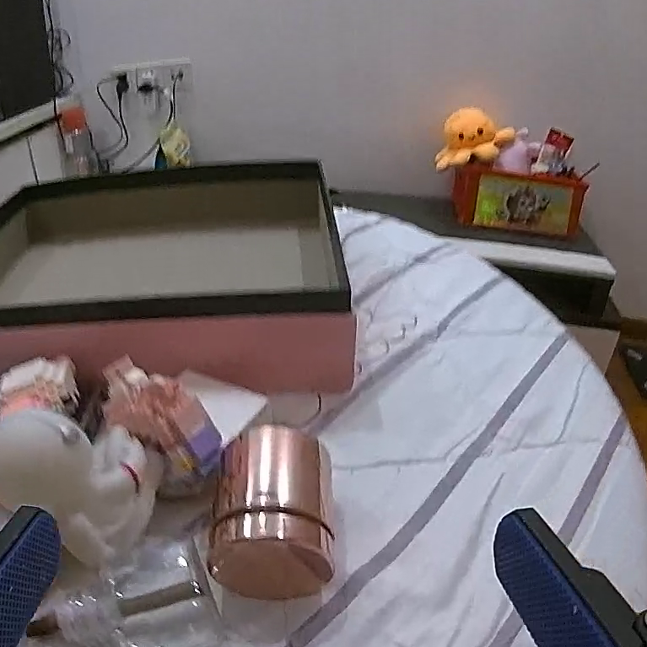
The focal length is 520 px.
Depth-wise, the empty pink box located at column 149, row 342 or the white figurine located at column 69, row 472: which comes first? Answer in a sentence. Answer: Between the empty pink box located at column 149, row 342 and the white figurine located at column 69, row 472, the one more in the foreground is the white figurine.
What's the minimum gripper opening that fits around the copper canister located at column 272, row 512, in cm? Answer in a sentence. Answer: Side to side, the width of the copper canister located at column 272, row 512 is about 4.3 centimetres.
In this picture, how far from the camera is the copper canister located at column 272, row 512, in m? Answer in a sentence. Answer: Looking through the camera, the copper canister located at column 272, row 512 is about 0.173 metres away.
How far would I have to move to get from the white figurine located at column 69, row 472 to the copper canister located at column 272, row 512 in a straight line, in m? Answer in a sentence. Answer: distance from the white figurine located at column 69, row 472 to the copper canister located at column 272, row 512 is roughly 0.074 metres
